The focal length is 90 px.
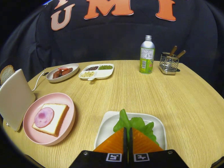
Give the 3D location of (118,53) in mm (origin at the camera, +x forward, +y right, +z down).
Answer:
(695, 40, -275)

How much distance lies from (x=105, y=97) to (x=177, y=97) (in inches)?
9.84

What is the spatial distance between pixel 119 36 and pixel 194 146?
781mm

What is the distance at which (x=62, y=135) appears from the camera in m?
0.15

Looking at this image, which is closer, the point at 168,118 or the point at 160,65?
the point at 168,118

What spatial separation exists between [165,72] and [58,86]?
20.96 inches

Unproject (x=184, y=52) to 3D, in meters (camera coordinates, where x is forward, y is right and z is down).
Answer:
(0.289, 0.295, -0.165)

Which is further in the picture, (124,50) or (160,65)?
(124,50)

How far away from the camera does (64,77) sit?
1.406 ft

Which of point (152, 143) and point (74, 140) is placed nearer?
point (152, 143)

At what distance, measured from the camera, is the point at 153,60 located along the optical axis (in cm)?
39.1

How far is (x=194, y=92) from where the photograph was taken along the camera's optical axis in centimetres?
26.7

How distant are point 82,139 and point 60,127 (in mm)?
68

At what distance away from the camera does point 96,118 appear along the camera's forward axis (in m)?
0.23

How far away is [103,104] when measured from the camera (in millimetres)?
280

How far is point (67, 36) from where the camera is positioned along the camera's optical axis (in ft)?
2.25

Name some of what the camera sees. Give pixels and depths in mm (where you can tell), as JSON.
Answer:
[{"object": "pink plate", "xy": [37, 137]}, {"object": "toaster", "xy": [14, 98]}, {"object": "lettuce", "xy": [137, 124]}, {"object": "table", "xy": [186, 98], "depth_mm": 253}, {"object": "white tray", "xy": [110, 121], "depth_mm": 212}]

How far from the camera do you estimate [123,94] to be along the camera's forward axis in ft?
1.04
